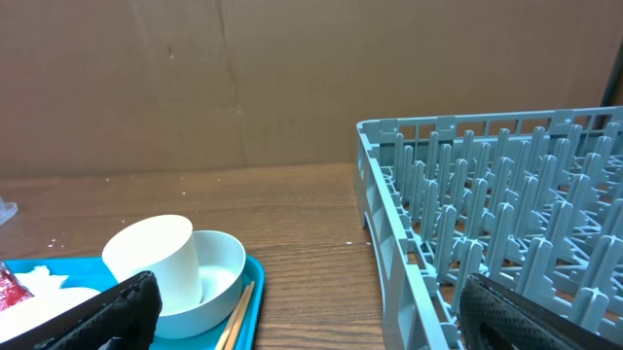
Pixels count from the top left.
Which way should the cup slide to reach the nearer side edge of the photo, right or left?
left
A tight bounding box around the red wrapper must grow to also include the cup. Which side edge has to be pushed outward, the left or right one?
right
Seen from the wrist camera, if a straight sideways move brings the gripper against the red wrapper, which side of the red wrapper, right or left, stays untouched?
left
